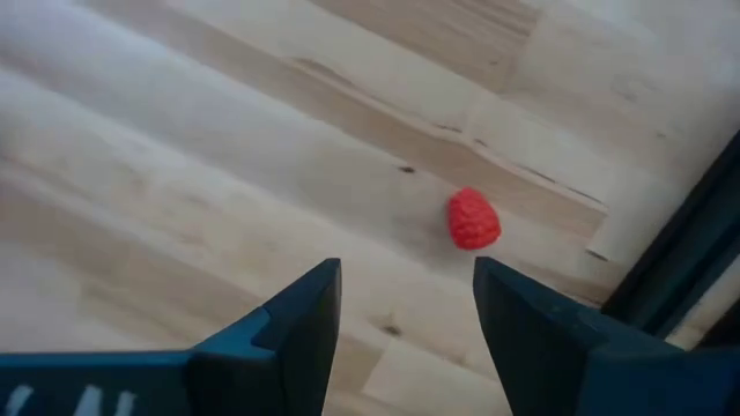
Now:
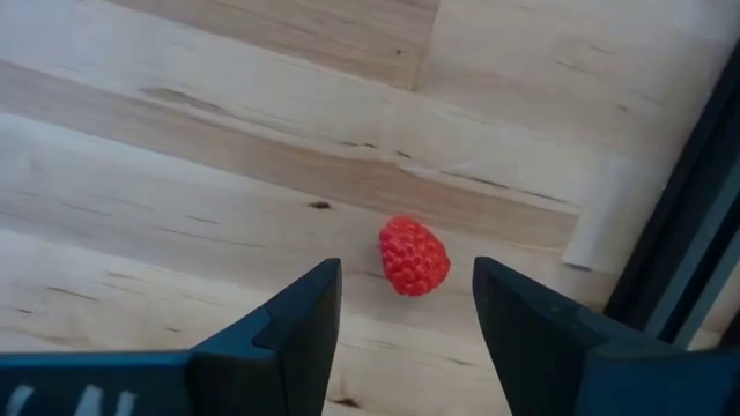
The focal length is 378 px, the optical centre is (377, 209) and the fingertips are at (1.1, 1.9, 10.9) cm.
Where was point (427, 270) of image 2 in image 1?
[483, 232]
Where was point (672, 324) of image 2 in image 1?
[659, 316]
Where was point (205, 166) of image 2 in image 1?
[327, 125]
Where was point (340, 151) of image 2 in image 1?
[432, 131]
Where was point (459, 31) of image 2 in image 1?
[544, 55]
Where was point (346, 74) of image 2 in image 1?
[450, 72]
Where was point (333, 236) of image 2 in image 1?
[413, 194]
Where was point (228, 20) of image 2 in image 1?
[373, 17]
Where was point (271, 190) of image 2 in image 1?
[372, 151]
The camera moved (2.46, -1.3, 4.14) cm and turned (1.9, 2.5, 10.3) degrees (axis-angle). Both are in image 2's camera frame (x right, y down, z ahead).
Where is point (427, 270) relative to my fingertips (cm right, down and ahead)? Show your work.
Same point in image 1: (483, 232)
Lens distortion: small
Without the rotation = (483, 232) rotated by (-1.9, -2.5, -10.3) degrees = (469, 227)
Disparity in y = 227 − 270 = -43 px
Pixels from centre = 227 − 209 = 18 px
Depth = (focal length × move down − pixels from centre × move ahead) ÷ disparity = (378 × (-1.3) − 18 × 4.14) ÷ (-43) = (-491.4 − 74.52) ÷ (-43) = -565.92 ÷ (-43) = 13.2 cm
Right of the camera = (x − centre x) × depth ÷ focal length = (427 − 377) × 13.2 ÷ 378 = 1.7 cm
Down from the camera = (y − centre y) × depth ÷ focal length = (270 − 209) × 13.2 ÷ 378 = 2.1 cm
Offset = (right, down, depth) − fingertips = (1.7, 2.1, 13.2) − (1.1, 1.9, 10.9) = (0.6, 0.2, 2.3) cm
Would the fingertips close on that exact spot? no
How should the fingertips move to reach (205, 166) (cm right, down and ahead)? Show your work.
Same point in image 1: (327, 125)
Lens distortion: small
Without the rotation = (327, 125) rotated by (-1.9, -2.5, -10.3) degrees = (297, 149)
Disparity in x = 297 − 205 = 92 px
Pixels from centre = 297 − 377 = -80 px
Depth = (focal length × move right − pixels from centre × move ahead) ÷ disparity = (378 × 2.46 − (-80) × 4.14) ÷ 92 = (929.88 − (-331.2)) ÷ 92 = 1261.08 ÷ 92 = 13.7 cm
Right of the camera = (x − centre x) × depth ÷ focal length = (205 − 377) × 13.7 ÷ 378 = -6.2 cm
Down from the camera = (y − centre y) × depth ÷ focal length = (166 − 209) × 13.7 ÷ 378 = -1.6 cm
Offset = (right, down, depth) − fingertips = (-6.2, -1.6, 13.7) − (1.1, 1.9, 10.9) = (-7.3, -3.5, 2.8) cm
Would the fingertips close on that exact spot? no
